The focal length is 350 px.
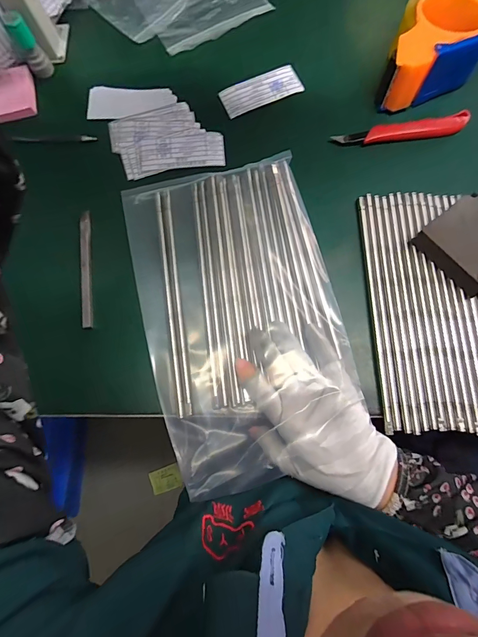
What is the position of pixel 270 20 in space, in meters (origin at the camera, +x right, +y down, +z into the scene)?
(0.052, -0.491, 0.570)

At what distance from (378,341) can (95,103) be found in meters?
0.428

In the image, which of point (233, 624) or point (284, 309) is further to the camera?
point (284, 309)

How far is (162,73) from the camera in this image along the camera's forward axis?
1.412 ft

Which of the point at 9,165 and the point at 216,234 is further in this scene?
the point at 216,234

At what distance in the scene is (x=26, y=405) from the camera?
0.187 metres

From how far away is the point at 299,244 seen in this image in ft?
1.172

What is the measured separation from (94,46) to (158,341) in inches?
15.71

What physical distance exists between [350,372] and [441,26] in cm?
38.2

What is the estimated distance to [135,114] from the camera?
0.417m

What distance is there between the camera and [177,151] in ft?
1.324

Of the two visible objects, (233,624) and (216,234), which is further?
(216,234)

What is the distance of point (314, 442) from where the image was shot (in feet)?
0.962

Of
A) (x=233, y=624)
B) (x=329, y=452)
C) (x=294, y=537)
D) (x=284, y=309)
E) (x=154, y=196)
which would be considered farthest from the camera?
(x=154, y=196)

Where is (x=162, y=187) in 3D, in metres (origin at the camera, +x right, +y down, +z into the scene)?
(-0.086, -0.148, 0.392)

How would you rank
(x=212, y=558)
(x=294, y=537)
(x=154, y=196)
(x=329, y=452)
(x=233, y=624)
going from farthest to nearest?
(x=154, y=196)
(x=329, y=452)
(x=212, y=558)
(x=294, y=537)
(x=233, y=624)

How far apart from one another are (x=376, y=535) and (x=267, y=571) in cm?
8.9

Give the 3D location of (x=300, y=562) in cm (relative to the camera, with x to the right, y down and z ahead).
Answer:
(3.5, 13.9, 19.7)

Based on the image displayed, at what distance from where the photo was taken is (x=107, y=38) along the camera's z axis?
44.4 cm

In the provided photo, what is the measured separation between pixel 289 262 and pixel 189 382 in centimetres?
15.7

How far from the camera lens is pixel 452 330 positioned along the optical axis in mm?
339

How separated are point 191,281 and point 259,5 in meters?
0.386

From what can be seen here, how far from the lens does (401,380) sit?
1.084 ft
